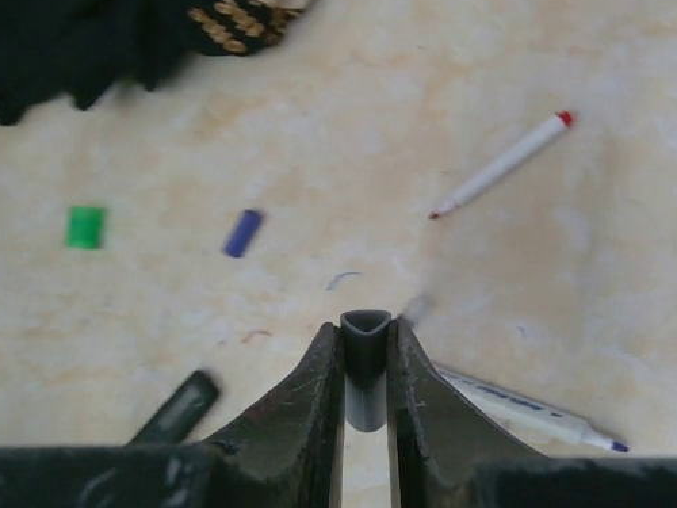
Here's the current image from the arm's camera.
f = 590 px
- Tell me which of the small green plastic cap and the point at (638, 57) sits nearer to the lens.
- The point at (638, 57).
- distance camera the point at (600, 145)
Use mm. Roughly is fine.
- Around 281mm.
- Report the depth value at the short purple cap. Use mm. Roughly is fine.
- Around 370mm.
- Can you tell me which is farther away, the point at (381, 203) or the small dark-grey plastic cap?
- The point at (381, 203).
